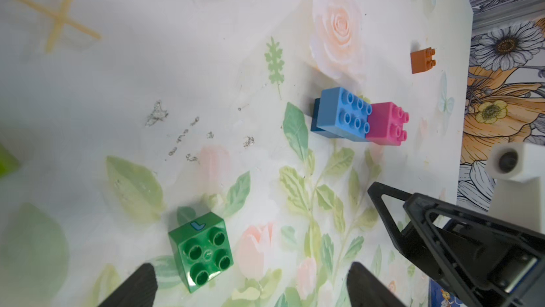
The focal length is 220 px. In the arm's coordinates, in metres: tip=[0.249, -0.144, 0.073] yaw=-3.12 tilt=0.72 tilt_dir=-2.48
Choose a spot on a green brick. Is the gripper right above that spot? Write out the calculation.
Green brick: pixel (200, 243)
Where the gripper would land: (206, 233)
Error right in the picture ≈ -0.004 m
Error up in the picture ≈ -0.005 m
Picture right, in the arm's axes = (cos(yaw), sin(yaw)) = (cos(-3.12), sin(-3.12)) = (-1.000, -0.022)
Picture up, in the arm's axes = (-sin(yaw), cos(yaw)) = (0.022, -1.000)
Move = error right * picture right + error up * picture up = -0.004 * (-1.000, -0.022) + (-0.005) * (0.022, -1.000) = (0.004, 0.005) m
New position = tip + move = (0.249, -0.144) + (0.004, 0.005) = (0.253, -0.139) m
Distance to move = sqrt(0.004^2 + 0.005^2) = 0.006 m
Lined up (within 0.02 m)? 0.006 < 0.02, so yes
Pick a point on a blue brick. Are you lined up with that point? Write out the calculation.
Blue brick: pixel (342, 110)
Where the gripper would land: (206, 233)
Error right in the picture ≈ 0.121 m
Error up in the picture ≈ 0.076 m
Picture right, in the arm's axes = (cos(yaw), sin(yaw)) = (cos(-3.12), sin(-3.12)) = (-1.000, -0.022)
Picture up, in the arm's axes = (-sin(yaw), cos(yaw)) = (0.022, -1.000)
Move = error right * picture right + error up * picture up = 0.121 * (-1.000, -0.022) + 0.076 * (0.022, -1.000) = (-0.119, -0.079) m
New position = tip + move = (0.249, -0.144) + (-0.119, -0.079) = (0.130, -0.223) m
Distance to move = sqrt((-0.119)^2 + (-0.079)^2) = 0.143 m
Lined up (within 0.02 m)? 0.143 >= 0.02, so no
